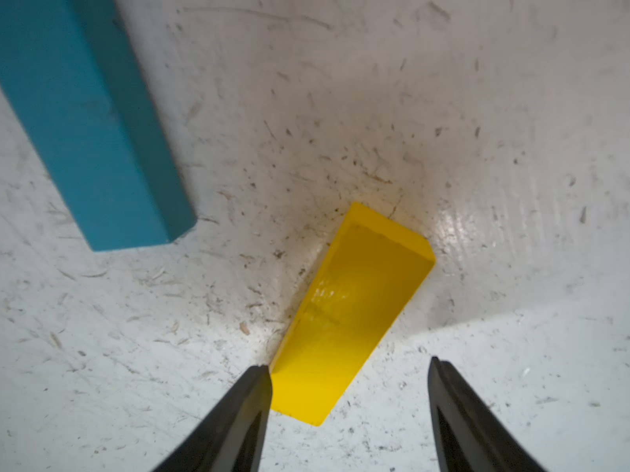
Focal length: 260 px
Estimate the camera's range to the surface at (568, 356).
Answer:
102 millimeters
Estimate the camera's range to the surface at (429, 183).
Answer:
84 millimeters
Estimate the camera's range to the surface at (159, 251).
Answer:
105 millimeters
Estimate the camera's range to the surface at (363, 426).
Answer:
133 millimeters
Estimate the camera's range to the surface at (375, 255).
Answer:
82 millimeters
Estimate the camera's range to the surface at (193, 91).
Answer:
82 millimeters
